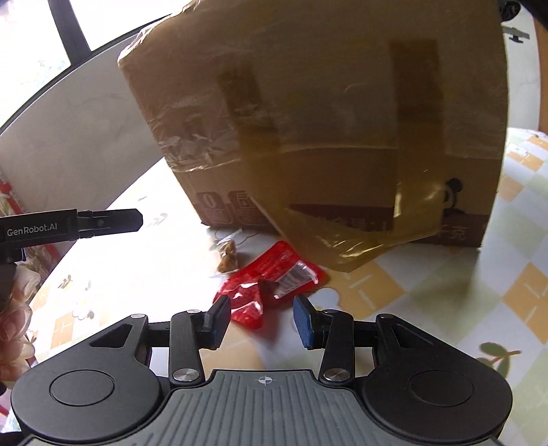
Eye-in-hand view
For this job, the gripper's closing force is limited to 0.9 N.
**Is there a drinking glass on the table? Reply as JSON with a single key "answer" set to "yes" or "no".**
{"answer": "no"}

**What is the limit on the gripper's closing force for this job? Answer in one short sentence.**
The closing force is limited to 0.9 N.

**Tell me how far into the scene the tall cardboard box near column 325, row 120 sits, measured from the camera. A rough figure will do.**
15 cm

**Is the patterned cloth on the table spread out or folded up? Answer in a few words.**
Spread out

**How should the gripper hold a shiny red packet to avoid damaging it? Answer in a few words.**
Pinch it gently, without crushing

